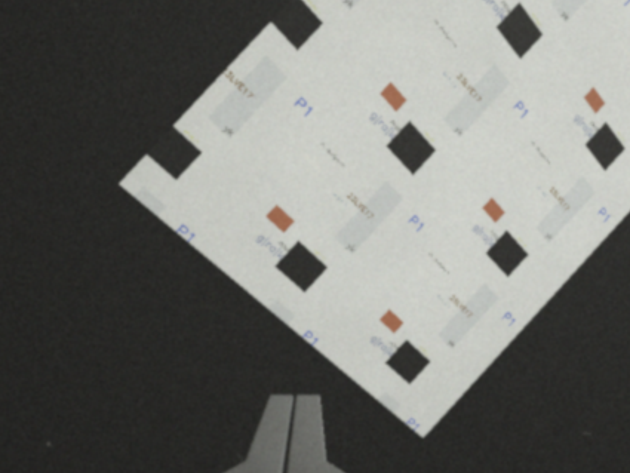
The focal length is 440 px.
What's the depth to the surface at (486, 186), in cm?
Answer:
approx. 23 cm
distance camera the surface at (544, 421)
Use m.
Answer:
approx. 0.26 m
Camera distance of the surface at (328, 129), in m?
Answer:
approx. 0.21 m
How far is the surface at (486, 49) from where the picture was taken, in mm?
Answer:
approx. 221 mm
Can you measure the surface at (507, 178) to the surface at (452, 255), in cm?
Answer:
approx. 5 cm
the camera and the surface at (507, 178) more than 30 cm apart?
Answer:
no
